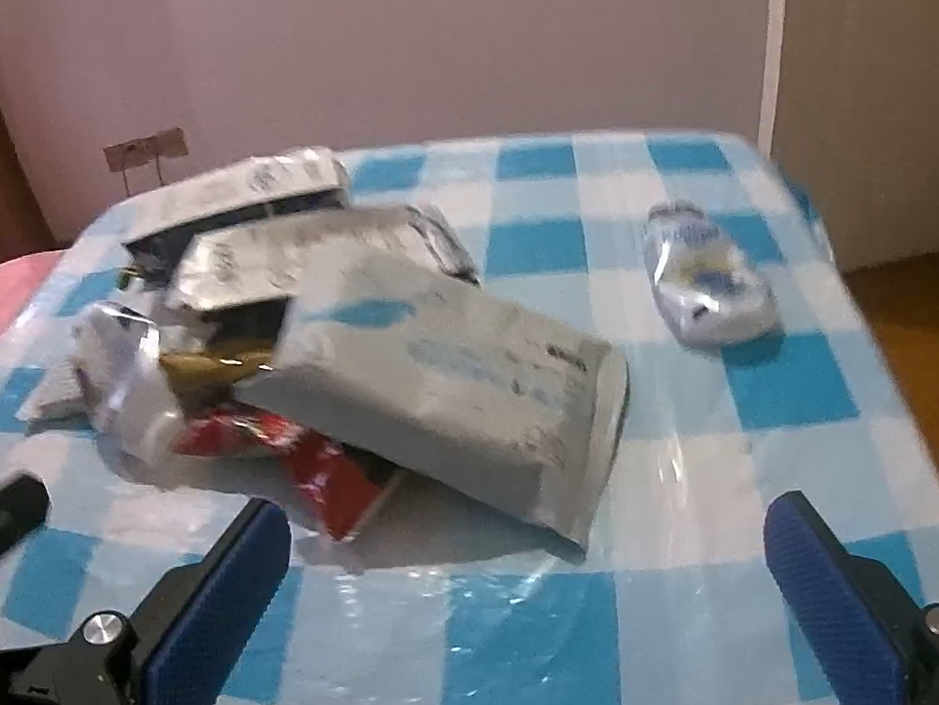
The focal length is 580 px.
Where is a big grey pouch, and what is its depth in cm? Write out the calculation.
Location: (467, 389)
Opposite edges: (288, 311), (613, 453)
Span in the image = √((613 − 288)² + (453 − 311)²) = 355 px
Physical span ≈ 13.4 cm
Distance = focal length × physical span ÷ span in the image = 580 × 13.4 ÷ 355 = 21.9 cm
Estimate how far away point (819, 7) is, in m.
0.793
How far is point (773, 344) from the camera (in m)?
0.257
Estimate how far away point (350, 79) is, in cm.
130.4
